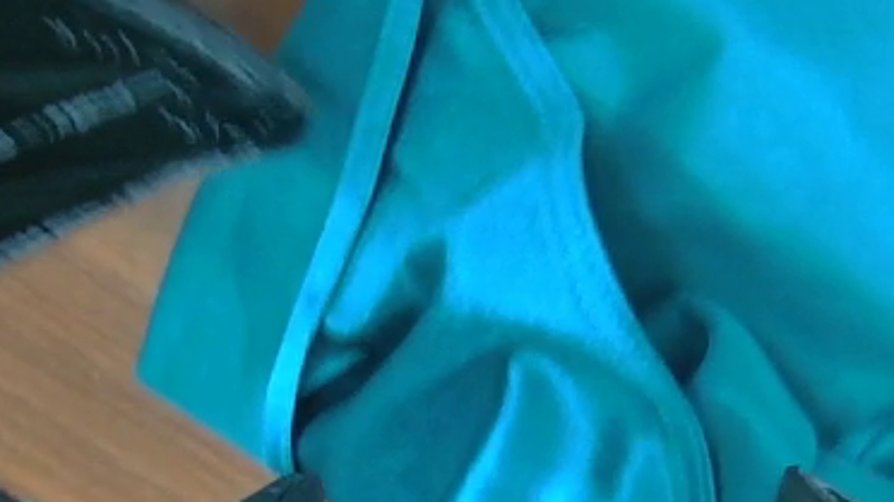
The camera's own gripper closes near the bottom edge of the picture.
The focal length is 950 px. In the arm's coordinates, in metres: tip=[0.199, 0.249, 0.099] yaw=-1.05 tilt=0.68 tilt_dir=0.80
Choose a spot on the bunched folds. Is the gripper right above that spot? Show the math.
Bunched folds: pixel (563, 483)
Spot straight below the gripper: (597, 420)
Error right in the picture ≈ -0.008 m
Error up in the picture ≈ -0.014 m
Picture right, in the arm's axes = (cos(yaw), sin(yaw)) = (cos(-1.05), sin(-1.05)) = (0.498, -0.867)
Picture up, in the arm's axes = (-sin(yaw), cos(yaw)) = (0.867, 0.498)
Move = error right · picture right + error up · picture up = -0.008 · (0.498, -0.867) + (-0.014) · (0.867, 0.498) = (-0.016, 0.000) m
New position = tip + move = (0.199, 0.249) + (-0.016, 0.000) = (0.183, 0.249) m
Length of the move = √((-0.016)² + 0.000²) = 0.016 m
Lined up (within 0.02 m)? 0.016 < 0.02, so yes
